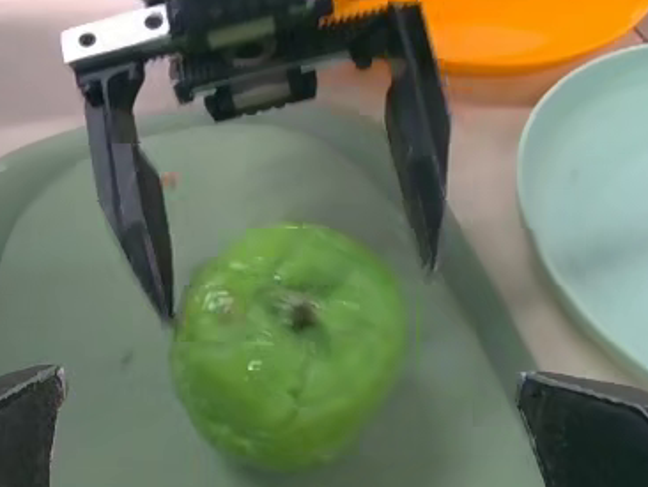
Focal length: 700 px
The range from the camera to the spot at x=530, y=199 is 29 cm.
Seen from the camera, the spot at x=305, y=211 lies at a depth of 28 cm.
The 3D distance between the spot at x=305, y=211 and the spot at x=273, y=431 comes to 12 cm.
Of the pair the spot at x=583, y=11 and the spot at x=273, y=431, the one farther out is the spot at x=583, y=11.
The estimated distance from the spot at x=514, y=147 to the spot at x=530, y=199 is 4 cm.
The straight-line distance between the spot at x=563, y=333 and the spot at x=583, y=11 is 19 cm.
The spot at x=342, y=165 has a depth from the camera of 30 cm.
